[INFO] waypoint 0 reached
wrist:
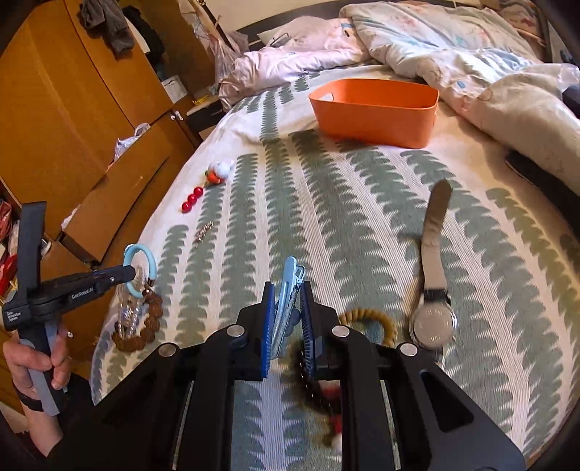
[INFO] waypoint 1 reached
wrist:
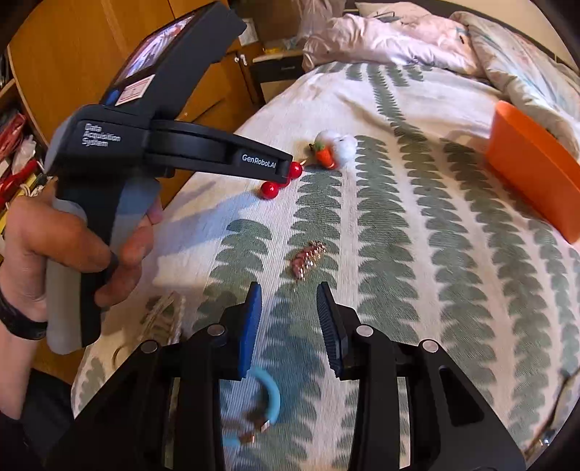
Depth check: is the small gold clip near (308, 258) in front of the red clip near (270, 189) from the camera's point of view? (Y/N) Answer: Y
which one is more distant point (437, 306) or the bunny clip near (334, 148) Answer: The bunny clip near (334, 148)
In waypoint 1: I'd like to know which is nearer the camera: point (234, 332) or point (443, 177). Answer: Point (234, 332)
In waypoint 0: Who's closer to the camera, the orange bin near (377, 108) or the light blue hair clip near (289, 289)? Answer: The light blue hair clip
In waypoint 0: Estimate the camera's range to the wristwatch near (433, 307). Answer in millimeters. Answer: ~133 mm
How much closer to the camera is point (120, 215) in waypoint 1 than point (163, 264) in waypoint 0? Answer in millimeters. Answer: 214 mm
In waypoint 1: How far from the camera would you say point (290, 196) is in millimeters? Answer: ~232 mm
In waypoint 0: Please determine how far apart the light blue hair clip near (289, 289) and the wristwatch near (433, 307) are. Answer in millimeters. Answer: ~111 mm
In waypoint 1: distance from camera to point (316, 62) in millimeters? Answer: ~714 mm
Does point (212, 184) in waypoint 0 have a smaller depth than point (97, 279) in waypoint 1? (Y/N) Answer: N
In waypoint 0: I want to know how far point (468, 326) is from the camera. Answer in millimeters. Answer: ~116 mm
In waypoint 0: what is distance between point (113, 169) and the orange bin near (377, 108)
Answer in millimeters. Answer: ~1048 mm
